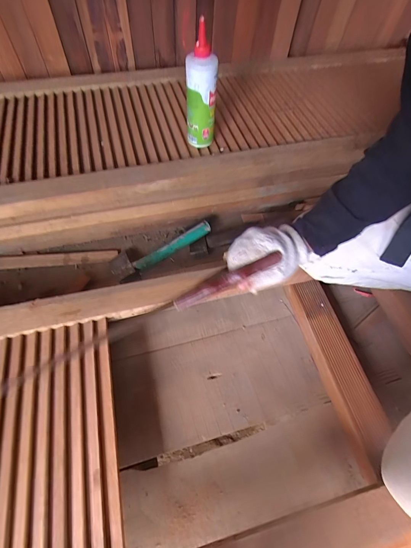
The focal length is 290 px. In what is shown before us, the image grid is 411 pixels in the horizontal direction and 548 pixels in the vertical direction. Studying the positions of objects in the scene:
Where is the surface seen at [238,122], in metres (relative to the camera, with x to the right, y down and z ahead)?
(0.090, -0.418, 0.800)

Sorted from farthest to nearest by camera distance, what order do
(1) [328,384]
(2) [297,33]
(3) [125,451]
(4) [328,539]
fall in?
1. (2) [297,33]
2. (1) [328,384]
3. (3) [125,451]
4. (4) [328,539]

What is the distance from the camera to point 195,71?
1.932 feet

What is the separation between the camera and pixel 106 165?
1476 millimetres

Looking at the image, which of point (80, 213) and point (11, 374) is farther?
point (80, 213)

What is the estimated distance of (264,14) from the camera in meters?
0.85

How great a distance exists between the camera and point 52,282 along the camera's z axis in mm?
707

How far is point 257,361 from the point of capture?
0.62 meters

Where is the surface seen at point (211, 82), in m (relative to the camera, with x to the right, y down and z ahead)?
(0.012, -0.398, 0.606)

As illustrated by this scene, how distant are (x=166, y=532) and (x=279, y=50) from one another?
1283 mm

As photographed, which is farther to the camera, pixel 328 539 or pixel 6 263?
pixel 6 263

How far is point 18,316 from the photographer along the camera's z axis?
21.91 inches

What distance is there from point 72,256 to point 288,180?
58.2 cm

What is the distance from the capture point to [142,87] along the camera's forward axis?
0.94 m

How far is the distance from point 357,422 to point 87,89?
109.6 cm

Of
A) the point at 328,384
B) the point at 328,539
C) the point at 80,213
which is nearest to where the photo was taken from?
the point at 328,539

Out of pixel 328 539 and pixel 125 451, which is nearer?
pixel 328 539

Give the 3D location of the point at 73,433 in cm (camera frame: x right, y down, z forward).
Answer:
(-20.8, 25.2, 45.8)

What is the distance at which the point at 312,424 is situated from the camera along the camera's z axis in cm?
56.2

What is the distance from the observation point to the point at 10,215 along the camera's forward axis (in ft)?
2.02

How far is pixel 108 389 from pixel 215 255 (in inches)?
15.85

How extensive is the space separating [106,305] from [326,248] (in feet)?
1.38

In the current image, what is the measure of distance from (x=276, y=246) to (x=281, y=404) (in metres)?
0.34
